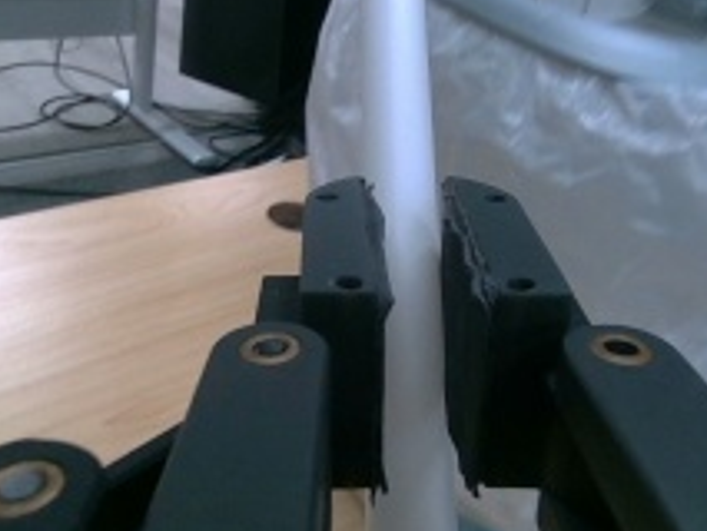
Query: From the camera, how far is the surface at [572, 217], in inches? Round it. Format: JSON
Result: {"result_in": 8}
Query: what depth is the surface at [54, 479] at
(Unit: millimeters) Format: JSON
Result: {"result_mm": 61}
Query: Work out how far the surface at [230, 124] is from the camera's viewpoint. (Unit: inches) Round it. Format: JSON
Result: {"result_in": 87}
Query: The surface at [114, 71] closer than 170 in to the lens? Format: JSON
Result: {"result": true}
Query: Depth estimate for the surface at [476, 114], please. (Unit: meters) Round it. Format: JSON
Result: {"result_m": 0.21}
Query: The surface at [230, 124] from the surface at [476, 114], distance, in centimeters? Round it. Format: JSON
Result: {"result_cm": 208}
